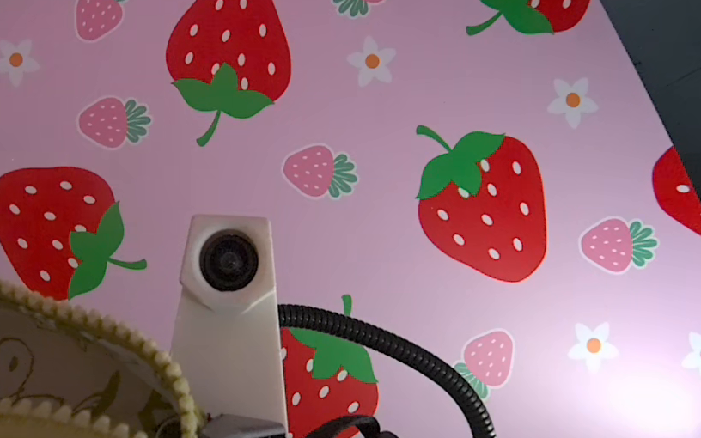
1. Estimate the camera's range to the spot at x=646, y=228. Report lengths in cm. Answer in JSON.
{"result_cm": 85}
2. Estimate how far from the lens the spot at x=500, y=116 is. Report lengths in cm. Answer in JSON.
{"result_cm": 81}
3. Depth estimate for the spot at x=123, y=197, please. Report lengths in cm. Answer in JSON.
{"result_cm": 69}
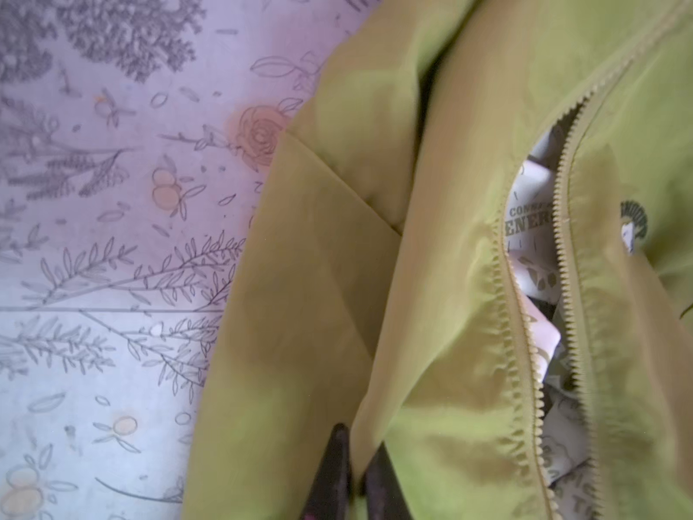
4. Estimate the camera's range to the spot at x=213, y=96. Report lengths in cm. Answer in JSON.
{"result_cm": 14}
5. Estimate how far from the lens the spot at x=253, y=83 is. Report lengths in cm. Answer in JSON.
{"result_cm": 14}
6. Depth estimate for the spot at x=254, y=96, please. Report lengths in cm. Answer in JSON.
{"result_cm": 14}
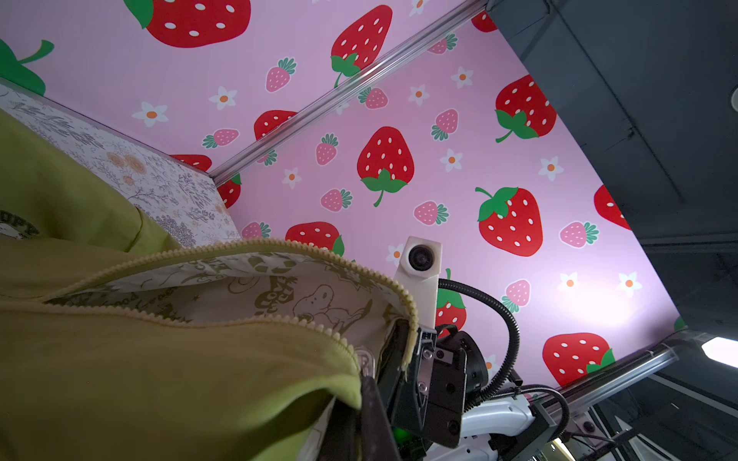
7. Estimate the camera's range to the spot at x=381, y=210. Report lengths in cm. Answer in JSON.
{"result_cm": 74}
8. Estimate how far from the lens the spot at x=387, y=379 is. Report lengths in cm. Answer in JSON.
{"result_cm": 15}
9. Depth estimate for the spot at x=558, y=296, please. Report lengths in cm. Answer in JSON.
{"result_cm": 68}
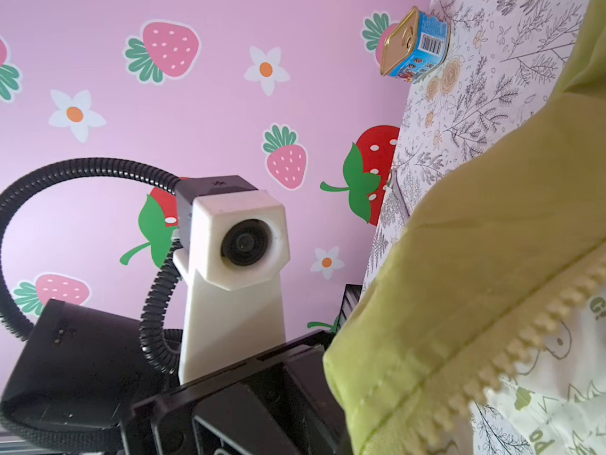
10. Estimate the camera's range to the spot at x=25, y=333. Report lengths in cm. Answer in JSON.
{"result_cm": 17}
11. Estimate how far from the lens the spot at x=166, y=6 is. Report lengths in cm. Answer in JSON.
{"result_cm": 53}
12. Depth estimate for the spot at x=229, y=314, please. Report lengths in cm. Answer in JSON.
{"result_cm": 15}
